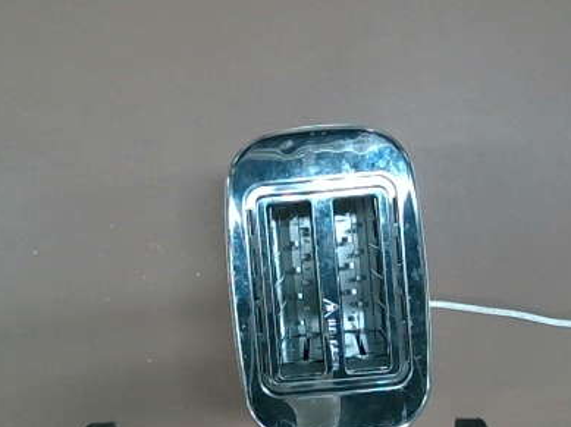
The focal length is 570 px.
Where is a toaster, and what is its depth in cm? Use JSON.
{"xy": [325, 280], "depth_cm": 44.9}
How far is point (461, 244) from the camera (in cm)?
62.9
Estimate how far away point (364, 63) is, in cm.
62.6
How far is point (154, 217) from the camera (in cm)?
62.6
